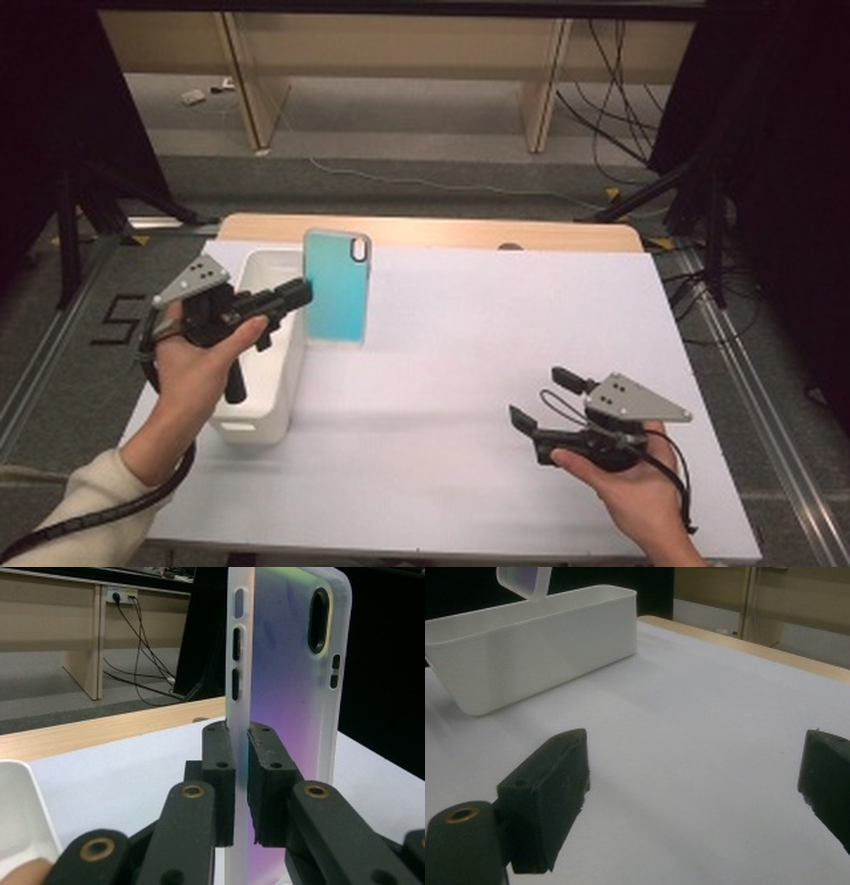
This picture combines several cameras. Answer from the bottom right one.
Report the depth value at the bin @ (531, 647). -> 0.339 m
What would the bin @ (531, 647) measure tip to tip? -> 0.256 m
